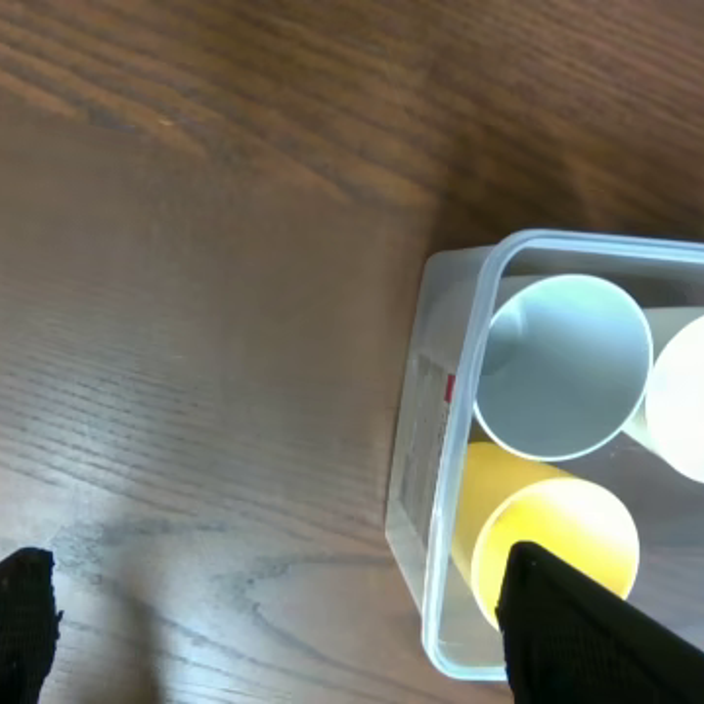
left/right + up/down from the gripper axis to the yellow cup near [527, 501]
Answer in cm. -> To center the yellow cup near [527, 501] on the tool axis, the gripper moves 11.1 centimetres to the right and 10.2 centimetres down.
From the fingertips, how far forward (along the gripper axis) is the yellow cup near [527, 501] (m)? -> Only counting the approach direction, the yellow cup near [527, 501] is forward of the fingertip plane by 0.143 metres.
